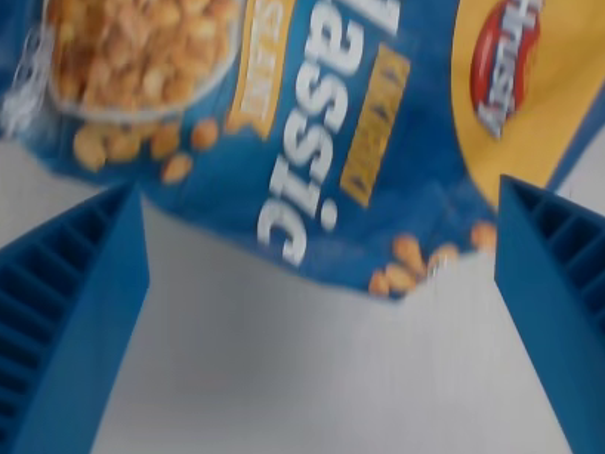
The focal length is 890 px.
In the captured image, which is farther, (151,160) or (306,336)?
(306,336)

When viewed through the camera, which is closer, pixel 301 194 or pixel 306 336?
pixel 301 194

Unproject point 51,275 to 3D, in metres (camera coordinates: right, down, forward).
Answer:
(-0.035, 0.007, 0.127)

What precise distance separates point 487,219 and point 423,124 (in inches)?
1.53

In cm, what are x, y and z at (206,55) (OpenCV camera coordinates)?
(-3.3, -5.8, 30.3)

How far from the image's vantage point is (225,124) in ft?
1.03

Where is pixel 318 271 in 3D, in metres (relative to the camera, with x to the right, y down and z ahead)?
(0.006, 0.016, 0.323)

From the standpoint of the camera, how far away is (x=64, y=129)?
313mm

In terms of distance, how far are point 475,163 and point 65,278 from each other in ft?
0.64

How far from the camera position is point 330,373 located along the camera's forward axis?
0.37 metres

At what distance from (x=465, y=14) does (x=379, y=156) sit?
2.17 inches

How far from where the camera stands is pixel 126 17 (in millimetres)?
299

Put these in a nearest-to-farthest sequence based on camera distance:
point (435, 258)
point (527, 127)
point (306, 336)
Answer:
point (527, 127), point (435, 258), point (306, 336)

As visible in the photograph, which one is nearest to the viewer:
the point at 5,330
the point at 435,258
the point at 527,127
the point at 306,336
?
the point at 5,330

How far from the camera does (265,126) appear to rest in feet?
1.02

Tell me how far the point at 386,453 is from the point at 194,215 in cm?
13.9

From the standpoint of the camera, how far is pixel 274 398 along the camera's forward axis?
37.4 cm

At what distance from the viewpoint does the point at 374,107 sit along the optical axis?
0.30 metres

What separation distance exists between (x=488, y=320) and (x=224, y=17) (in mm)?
160

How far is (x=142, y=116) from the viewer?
0.32 meters

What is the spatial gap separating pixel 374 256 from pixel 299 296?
50 millimetres

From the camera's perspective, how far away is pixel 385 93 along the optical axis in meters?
0.30

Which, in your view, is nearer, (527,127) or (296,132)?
(527,127)
